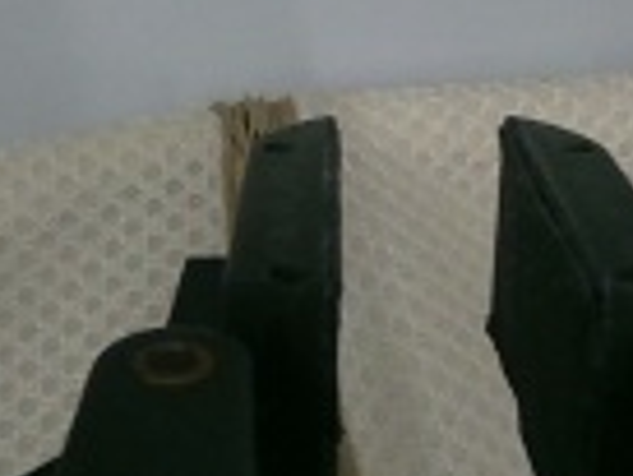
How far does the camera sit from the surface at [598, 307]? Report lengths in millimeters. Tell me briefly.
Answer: The depth of the surface at [598, 307] is 75 mm.
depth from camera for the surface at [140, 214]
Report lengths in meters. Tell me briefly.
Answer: Relative to the camera, the surface at [140, 214] sits at a depth of 0.149 m.
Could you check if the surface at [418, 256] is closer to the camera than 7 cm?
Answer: no
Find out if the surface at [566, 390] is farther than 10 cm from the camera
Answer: no
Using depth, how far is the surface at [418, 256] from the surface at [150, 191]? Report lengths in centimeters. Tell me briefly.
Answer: Measured in 3D, the distance from the surface at [418, 256] to the surface at [150, 191] is 4.2 cm.
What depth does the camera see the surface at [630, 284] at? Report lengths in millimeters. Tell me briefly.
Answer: From where the picture was taken, the surface at [630, 284] is about 75 mm away.
